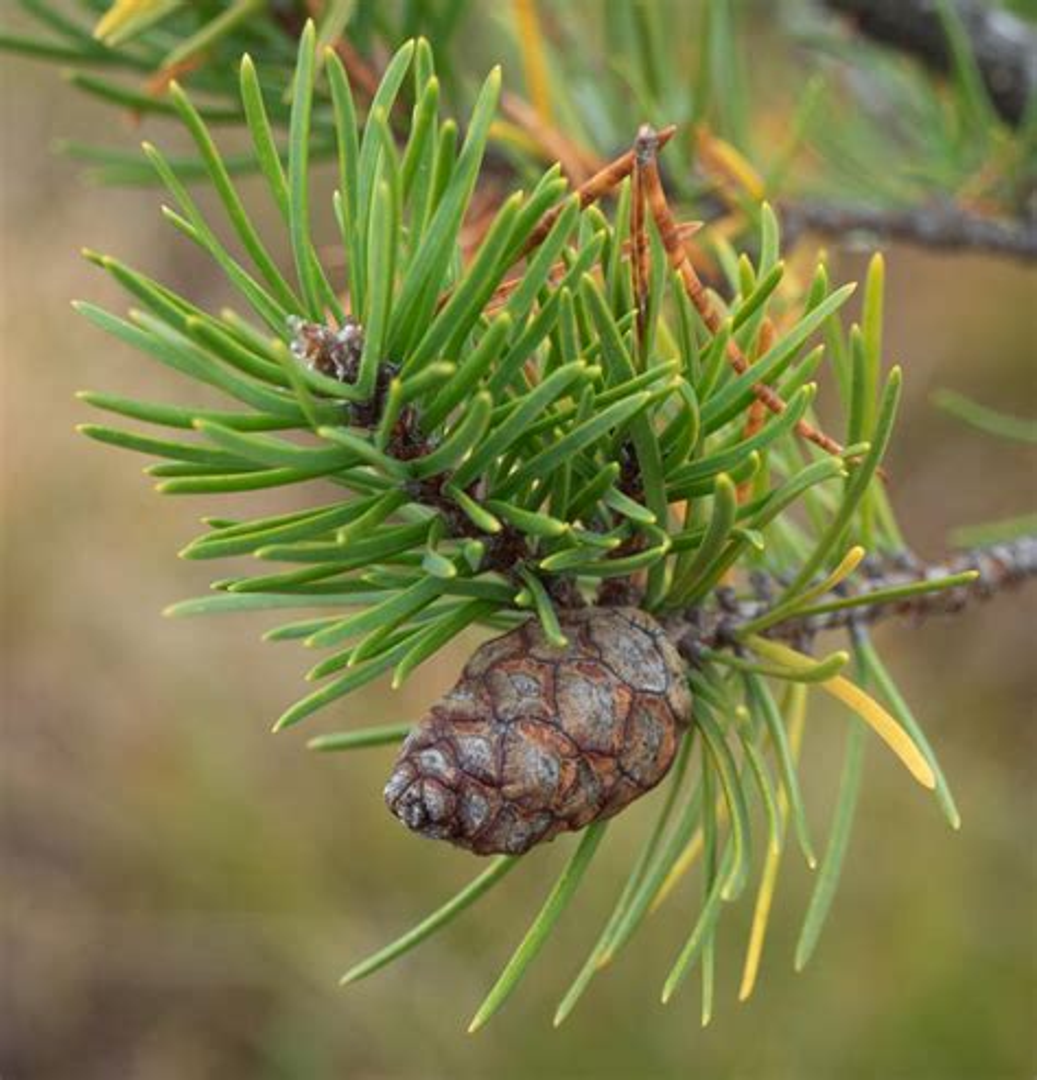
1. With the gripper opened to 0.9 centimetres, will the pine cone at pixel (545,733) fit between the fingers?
Nope
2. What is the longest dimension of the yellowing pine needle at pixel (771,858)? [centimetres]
3.9 centimetres
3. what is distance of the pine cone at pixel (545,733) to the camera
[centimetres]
22.0 centimetres
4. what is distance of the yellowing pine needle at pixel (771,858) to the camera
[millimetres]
240 millimetres
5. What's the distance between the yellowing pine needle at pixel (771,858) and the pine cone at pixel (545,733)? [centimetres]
3.6 centimetres
